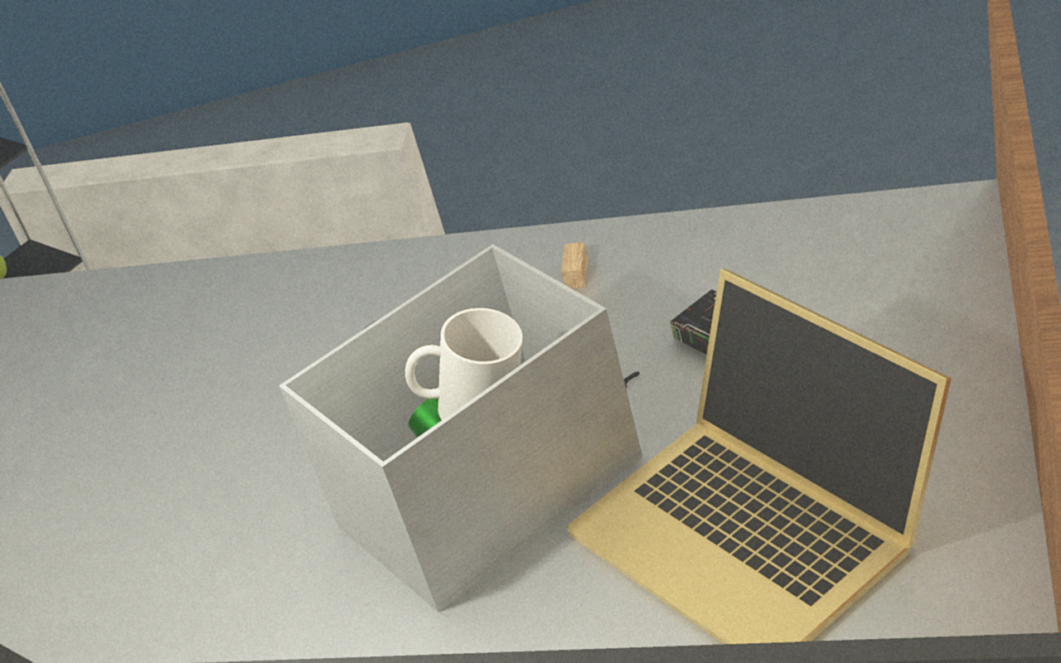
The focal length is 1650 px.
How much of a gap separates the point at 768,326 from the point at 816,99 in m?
2.077

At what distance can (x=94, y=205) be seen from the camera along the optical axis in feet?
10.201

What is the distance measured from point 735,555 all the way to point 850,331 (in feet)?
0.858

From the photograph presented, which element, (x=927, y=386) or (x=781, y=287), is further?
(x=781, y=287)

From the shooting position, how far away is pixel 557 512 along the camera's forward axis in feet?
5.986

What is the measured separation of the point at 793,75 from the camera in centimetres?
384.5

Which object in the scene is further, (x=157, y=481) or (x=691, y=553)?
(x=157, y=481)

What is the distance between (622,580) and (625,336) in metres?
0.406

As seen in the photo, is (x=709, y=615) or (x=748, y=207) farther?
(x=748, y=207)

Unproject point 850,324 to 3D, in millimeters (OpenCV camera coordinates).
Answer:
(385, -8, 1978)

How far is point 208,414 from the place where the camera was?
6.952 feet

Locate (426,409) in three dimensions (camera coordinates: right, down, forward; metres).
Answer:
(-0.113, 0.085, 1.797)

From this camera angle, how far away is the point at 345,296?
2255 mm

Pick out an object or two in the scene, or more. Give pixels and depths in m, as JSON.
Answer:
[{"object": "laptop", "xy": [778, 475], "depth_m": 1.794}, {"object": "block", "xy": [574, 265], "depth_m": 2.142}]

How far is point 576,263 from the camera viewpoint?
2146 mm

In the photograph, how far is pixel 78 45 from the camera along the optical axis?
4.234m

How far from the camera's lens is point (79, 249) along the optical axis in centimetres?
294.7

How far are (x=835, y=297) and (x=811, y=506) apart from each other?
366 millimetres
